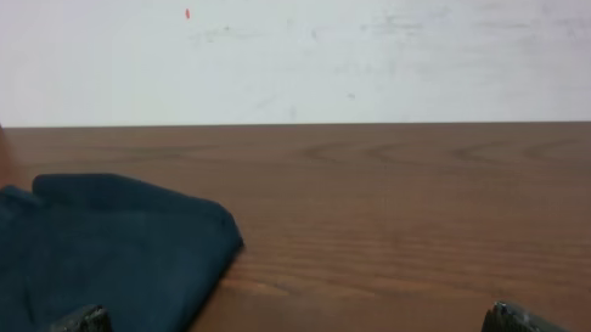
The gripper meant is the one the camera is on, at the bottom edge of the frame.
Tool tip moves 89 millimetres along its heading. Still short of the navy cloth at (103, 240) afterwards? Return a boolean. true
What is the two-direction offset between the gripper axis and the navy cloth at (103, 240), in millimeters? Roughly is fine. 165 millimetres left; 116 millimetres down
